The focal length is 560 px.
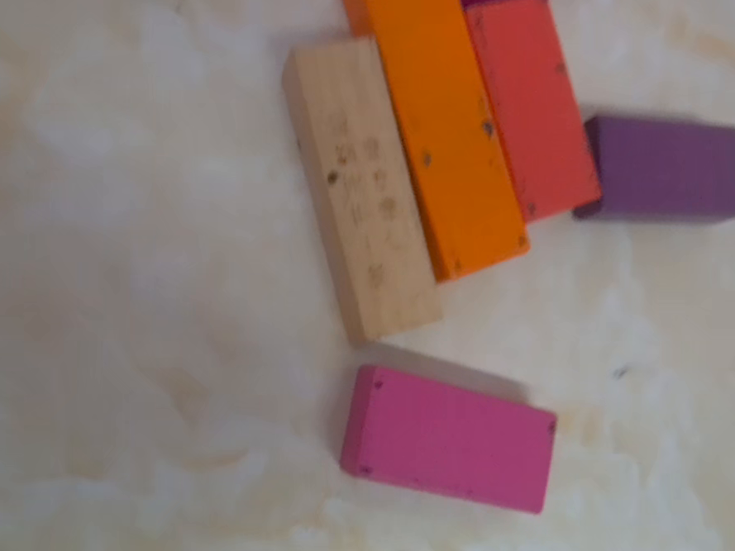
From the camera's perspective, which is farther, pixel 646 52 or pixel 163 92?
pixel 646 52

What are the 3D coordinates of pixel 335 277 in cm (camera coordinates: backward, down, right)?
(-15.9, 0.1, -1.0)

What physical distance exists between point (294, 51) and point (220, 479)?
10.8 centimetres

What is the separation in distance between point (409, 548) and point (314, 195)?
0.330ft

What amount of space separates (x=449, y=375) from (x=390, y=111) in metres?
0.074

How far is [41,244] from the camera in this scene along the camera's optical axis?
141mm

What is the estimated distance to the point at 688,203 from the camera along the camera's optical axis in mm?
192

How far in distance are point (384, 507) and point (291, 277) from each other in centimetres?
6.9

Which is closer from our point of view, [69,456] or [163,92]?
[69,456]

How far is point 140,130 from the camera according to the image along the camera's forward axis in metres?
0.153

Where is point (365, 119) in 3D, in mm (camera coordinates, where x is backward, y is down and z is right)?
(-158, -38, -1)

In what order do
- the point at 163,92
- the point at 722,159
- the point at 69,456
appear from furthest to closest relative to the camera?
the point at 722,159 → the point at 163,92 → the point at 69,456

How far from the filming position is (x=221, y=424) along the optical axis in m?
0.146

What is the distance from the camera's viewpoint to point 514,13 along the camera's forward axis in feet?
0.582

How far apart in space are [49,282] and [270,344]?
58 millimetres

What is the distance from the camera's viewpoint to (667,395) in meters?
0.196

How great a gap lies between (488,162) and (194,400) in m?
0.104

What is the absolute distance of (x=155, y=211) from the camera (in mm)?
150

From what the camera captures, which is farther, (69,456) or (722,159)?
(722,159)

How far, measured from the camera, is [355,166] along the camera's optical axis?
0.154 meters

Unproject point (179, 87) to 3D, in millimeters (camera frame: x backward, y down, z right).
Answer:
(-158, -46, -51)

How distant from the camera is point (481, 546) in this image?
0.543 feet

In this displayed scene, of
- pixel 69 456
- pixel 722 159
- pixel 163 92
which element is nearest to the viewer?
pixel 69 456
